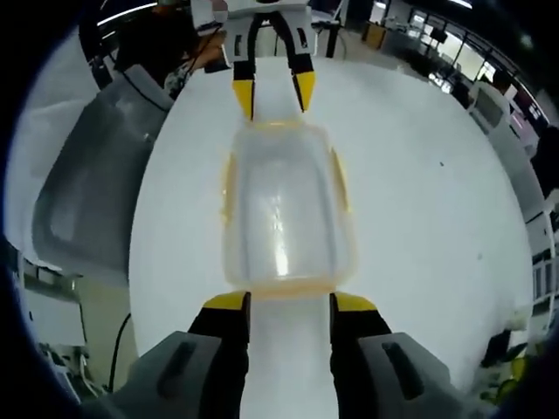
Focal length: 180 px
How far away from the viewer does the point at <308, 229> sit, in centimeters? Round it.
Around 22 cm
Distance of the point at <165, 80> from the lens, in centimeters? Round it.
Around 57 cm
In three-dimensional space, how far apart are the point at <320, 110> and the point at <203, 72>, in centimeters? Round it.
Around 43 cm
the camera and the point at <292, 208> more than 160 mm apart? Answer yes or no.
Yes
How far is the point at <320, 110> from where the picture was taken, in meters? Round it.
Around 0.31 m
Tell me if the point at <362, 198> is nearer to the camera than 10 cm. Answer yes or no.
No
